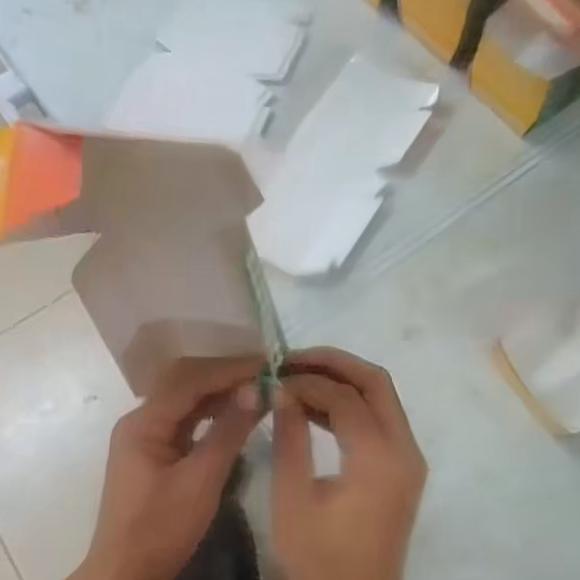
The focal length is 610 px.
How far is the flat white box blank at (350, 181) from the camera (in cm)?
72.1
